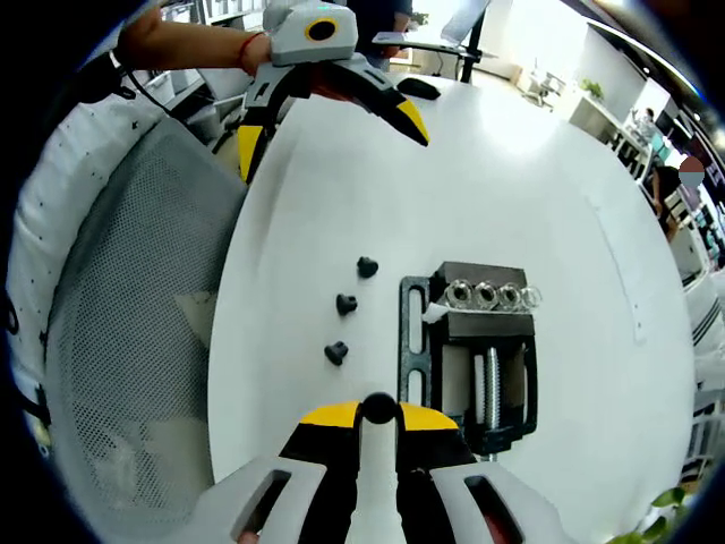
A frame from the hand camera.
What depth would a depth sensor at the camera report for the vials at <487, 295>? Give it in inches. Leave out the unit.
6.6
what is distance of the point at <299, 162> to the camera
Give it in inches. Leave out the unit.
11.1
Give me the range from the camera to the point at <253, 443>. Give it in inches. Leave out the unit.
6.3
The point at <545, 210> — depth? Give it in inches. Leave out the unit.
10.8
